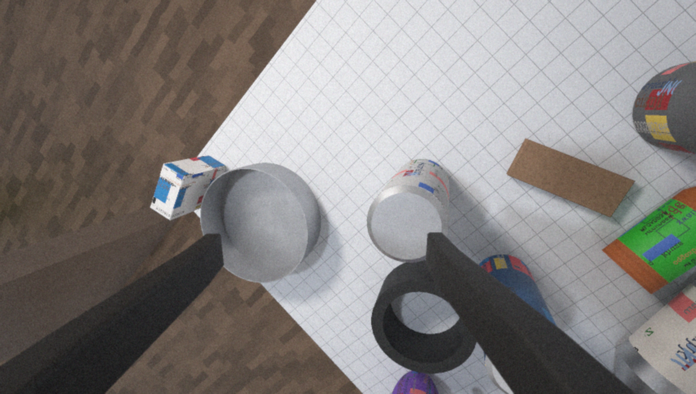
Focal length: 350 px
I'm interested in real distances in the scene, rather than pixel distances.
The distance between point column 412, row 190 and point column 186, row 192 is 24.9 cm.
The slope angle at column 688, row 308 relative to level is 79 deg.
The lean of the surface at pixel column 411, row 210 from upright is 90 deg.
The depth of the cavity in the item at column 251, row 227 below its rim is 3.4 cm.
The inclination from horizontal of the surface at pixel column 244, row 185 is 0 deg.
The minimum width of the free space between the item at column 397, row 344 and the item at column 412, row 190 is 5.4 cm.
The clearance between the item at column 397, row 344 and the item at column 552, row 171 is 10.9 cm.
